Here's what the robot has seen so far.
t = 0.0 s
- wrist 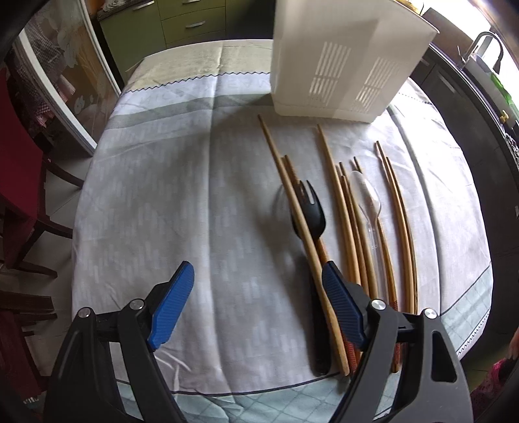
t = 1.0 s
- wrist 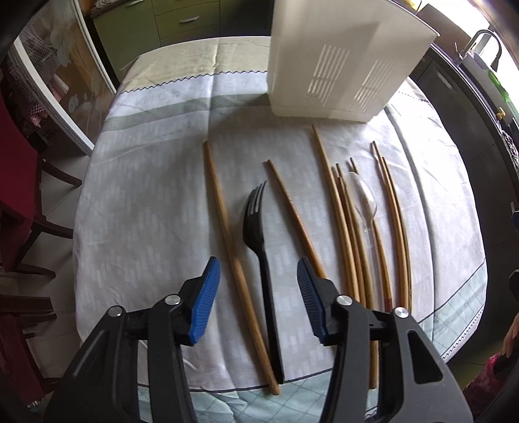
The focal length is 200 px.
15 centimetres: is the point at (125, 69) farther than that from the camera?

Yes.

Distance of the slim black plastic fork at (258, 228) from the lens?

It's 15.4 centimetres away.

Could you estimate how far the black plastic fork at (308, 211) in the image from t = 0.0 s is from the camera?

The black plastic fork at (308, 211) in the image from t = 0.0 s sits about 15.5 centimetres away.

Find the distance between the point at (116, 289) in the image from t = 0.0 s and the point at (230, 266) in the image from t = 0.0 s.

Looks like 10.5 centimetres.

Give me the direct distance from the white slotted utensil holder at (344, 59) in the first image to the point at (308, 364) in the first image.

About 25.2 centimetres apart.

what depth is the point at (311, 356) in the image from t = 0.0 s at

That's 12.5 centimetres.

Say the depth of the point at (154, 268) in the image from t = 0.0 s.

Looks like 14.0 centimetres.

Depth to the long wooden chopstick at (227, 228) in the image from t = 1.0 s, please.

About 15.8 centimetres.

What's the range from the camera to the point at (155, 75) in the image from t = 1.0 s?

Estimated at 21.1 centimetres.

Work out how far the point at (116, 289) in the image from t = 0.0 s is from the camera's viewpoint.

Roughly 13.1 centimetres.

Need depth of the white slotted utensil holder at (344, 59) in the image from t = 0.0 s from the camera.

It's roughly 12.0 centimetres from the lens.

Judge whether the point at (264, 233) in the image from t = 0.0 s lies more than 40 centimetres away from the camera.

No.

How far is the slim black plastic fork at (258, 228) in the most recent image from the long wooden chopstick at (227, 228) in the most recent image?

Approximately 2.4 centimetres.

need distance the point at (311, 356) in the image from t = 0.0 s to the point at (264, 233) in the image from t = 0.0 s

Roughly 10.8 centimetres.

